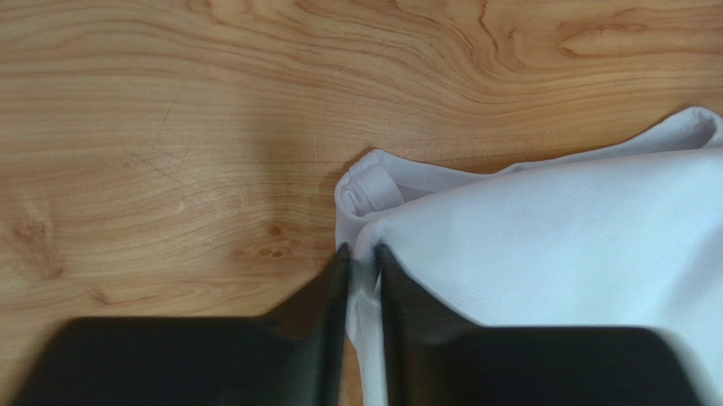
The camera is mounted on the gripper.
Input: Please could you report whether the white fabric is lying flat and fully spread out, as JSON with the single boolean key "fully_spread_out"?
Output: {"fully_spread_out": false}
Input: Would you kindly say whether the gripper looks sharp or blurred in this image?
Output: The gripper looks blurred and out of focus.
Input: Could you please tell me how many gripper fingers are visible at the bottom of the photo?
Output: Two fingers
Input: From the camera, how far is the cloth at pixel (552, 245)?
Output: approx. 0.172 m
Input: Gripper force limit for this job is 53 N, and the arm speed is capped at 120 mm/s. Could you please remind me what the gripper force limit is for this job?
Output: 53 N
